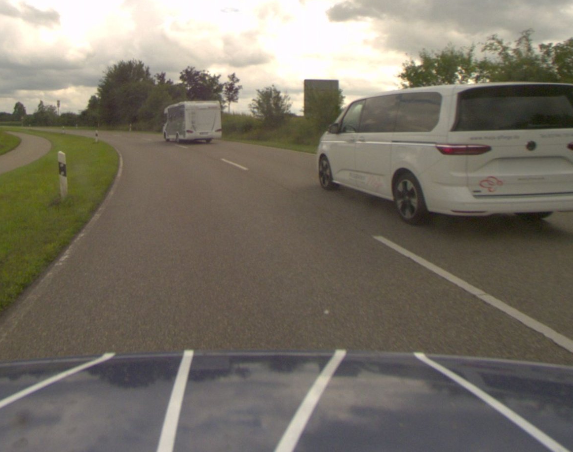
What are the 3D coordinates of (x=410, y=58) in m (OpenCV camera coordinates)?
(4.55, -6.29, 17.35)

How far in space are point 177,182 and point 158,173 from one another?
7.10 ft

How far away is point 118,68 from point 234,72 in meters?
29.6

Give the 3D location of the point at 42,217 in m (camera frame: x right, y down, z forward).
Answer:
(-4.31, -0.07, 7.41)

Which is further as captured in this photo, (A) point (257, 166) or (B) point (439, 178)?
(A) point (257, 166)

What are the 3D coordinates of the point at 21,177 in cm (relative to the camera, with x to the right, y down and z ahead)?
(-807, -129, 1245)

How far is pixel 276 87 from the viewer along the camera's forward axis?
31.9 m

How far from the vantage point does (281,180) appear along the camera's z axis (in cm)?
1208

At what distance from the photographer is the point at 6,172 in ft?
48.6

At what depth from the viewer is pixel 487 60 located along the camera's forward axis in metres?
15.5

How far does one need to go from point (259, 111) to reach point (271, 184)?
75.0 feet

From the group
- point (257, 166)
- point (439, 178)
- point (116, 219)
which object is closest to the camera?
point (439, 178)

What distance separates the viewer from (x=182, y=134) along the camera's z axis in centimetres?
2764

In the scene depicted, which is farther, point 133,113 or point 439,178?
point 133,113

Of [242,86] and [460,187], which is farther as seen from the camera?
[242,86]

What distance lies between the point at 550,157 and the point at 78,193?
349 inches

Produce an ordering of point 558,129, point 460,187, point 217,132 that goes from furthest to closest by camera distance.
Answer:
point 217,132, point 460,187, point 558,129

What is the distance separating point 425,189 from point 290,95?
90.3ft

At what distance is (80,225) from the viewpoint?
6932mm

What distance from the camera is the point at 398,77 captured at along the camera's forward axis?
17392 mm

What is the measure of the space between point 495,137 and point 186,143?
2647cm

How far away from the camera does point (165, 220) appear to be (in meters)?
7.59

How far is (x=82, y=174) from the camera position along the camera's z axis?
13518 mm
